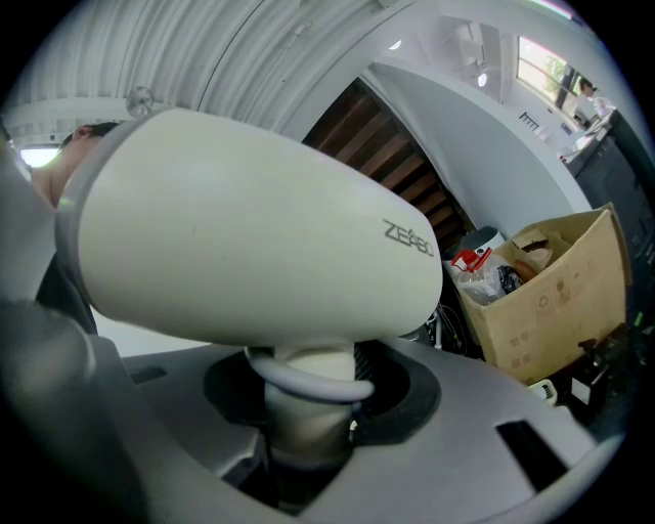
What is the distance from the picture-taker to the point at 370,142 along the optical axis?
1.274 meters

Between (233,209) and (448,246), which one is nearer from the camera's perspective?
(233,209)

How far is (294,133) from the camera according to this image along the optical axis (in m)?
1.097

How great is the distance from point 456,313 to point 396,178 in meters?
1.472

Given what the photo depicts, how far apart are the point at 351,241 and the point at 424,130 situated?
182.3 centimetres

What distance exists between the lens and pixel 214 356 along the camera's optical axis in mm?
60

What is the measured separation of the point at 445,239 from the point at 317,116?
226.4 centimetres

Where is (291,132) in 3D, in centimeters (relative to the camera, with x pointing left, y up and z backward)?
(28.3, 105.2, -108.1)

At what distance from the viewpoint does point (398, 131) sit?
118.9 cm

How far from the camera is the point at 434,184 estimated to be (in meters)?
1.469

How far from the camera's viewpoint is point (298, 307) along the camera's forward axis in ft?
0.153

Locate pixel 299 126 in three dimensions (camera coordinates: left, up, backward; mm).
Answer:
(210, 1087, -1049)

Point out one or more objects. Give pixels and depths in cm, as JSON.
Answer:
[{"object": "barrel", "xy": [257, 234], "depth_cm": 3.9}]

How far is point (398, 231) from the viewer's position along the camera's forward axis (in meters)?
0.062

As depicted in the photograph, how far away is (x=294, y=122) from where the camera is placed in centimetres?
100.5

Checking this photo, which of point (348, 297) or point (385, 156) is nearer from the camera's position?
point (348, 297)

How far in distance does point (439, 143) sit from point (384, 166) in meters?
0.587
